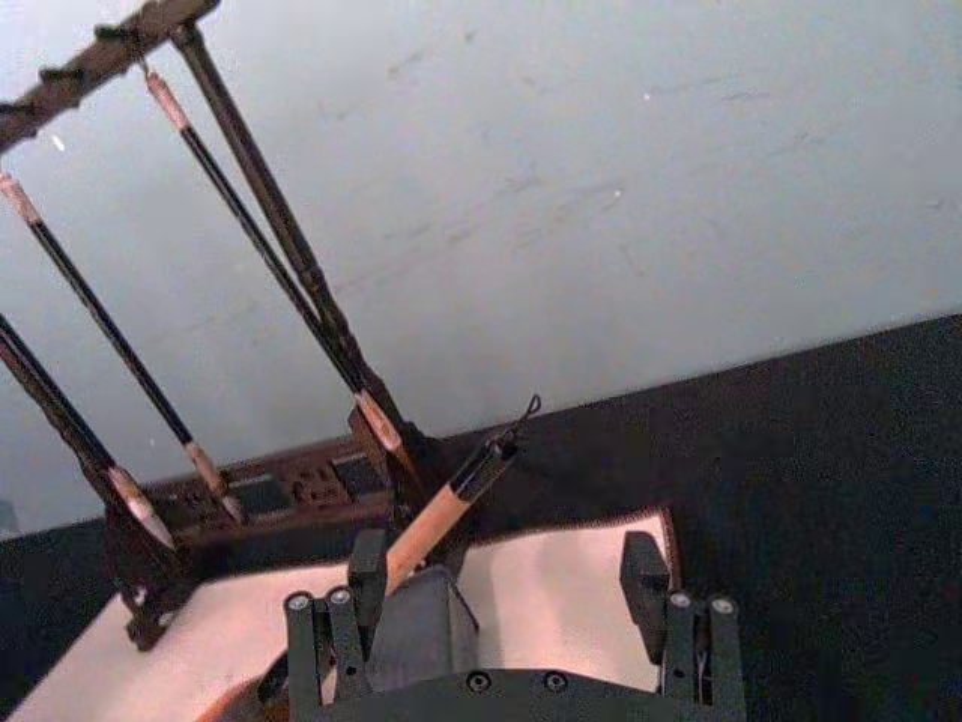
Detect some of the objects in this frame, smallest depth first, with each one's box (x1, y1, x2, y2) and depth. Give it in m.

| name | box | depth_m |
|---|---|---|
| gray box | [367, 566, 478, 692] | 0.281 |
| white paper sheet | [9, 514, 666, 722] | 0.321 |

